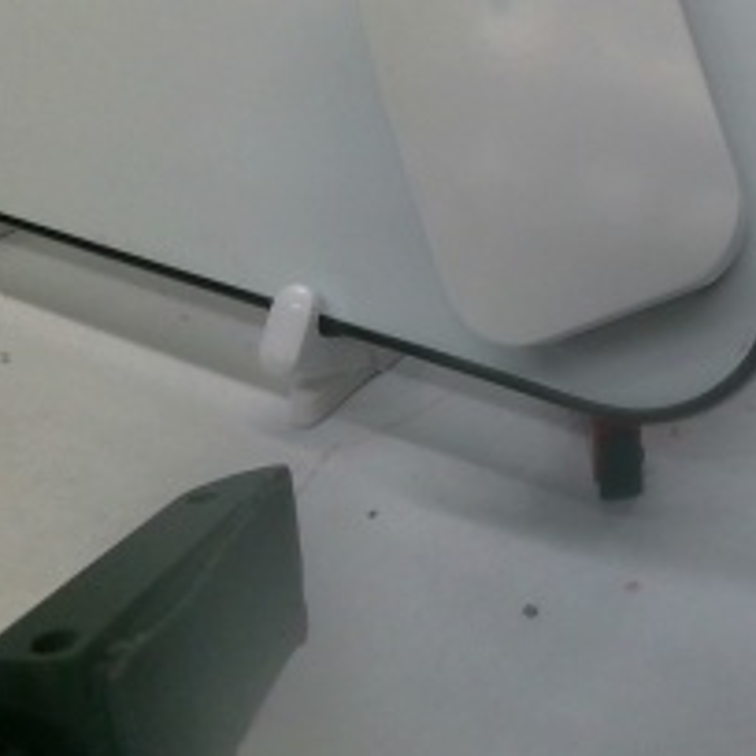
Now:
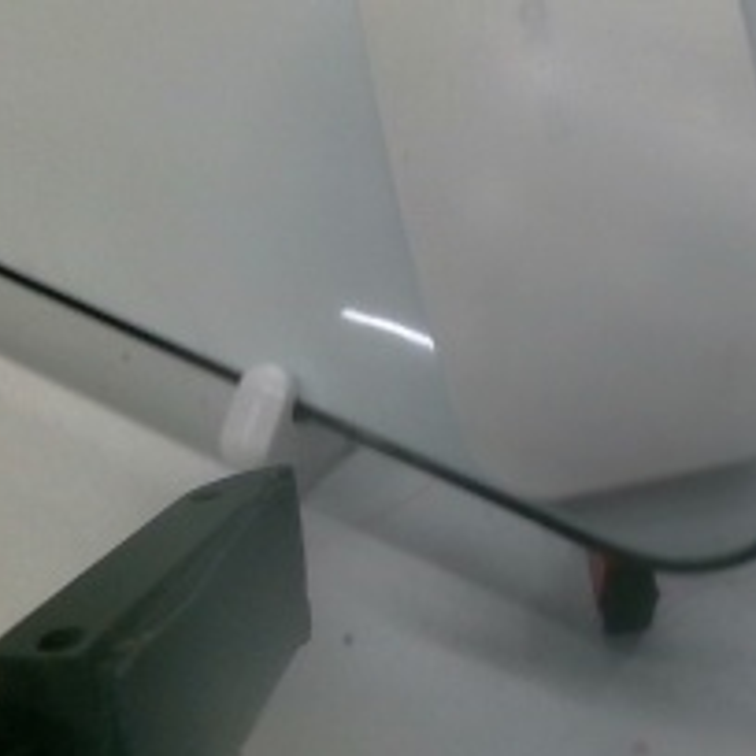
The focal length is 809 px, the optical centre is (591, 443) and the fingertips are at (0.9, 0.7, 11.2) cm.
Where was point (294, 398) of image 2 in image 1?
[318, 311]
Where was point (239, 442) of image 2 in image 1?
[274, 354]
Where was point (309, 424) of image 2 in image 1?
[335, 337]
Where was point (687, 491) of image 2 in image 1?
[654, 341]
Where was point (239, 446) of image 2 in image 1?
[274, 357]
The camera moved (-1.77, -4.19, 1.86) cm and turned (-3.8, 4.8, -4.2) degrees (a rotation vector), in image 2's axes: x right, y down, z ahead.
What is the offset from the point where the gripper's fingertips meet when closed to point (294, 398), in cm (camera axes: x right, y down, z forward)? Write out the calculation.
Same point in image 1: (318, 311)
Lens distortion: small
With the camera's turn undone = (318, 311) rotated by (3.8, -4.8, 4.2) degrees = (249, 227)
Shift in y = 227 - 398 = -171 px
Pixels from centre = 227 - 443 = -216 px
Depth = (focal length * move down - pixels from centre * move ahead) / shift = (809 * (-4.19) - (-216) * 1.86) / (-171) = (-3389.71 - (-401.76)) / (-171) = -2987.95 / (-171) = 17.5 cm
Right of the camera = (x - centre x) * depth / focal length = (294 - 591) * 17.5 / 809 = -6.4 cm
Down from the camera = (y - centre y) * depth / focal length = (398 - 443) * 17.5 / 809 = -1.0 cm
From the fingertips = (right, down, depth) - fingertips = (-6.4, -1.0, 17.5) - (0.9, 0.7, 11.2) = (-7.3, -1.7, 6.3) cm
Would the fingertips close on that exact spot? no
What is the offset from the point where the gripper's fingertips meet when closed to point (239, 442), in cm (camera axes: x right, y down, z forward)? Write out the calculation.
Same point in image 1: (274, 354)
Lens distortion: small
With the camera's turn undone = (274, 354) rotated by (3.8, -4.8, 4.2) degrees = (199, 268)
Shift in y = 268 - 442 = -174 px
Pixels from centre = 268 - 443 = -175 px
Depth = (focal length * move down - pixels from centre * move ahead) / shift = (809 * (-4.19) - (-175) * 1.86) / (-174) = (-3389.71 - (-325.5)) / (-174) = -3064.21 / (-174) = 17.6 cm
Right of the camera = (x - centre x) * depth / focal length = (239 - 591) * 17.6 / 809 = -7.7 cm
Down from the camera = (y - centre y) * depth / focal length = (442 - 443) * 17.6 / 809 = 0.0 cm
From the fingertips = (right, down, depth) - fingertips = (-7.7, 0.0, 17.6) - (0.9, 0.7, 11.2) = (-8.6, -0.7, 6.4) cm
Would the fingertips close on that exact spot? no
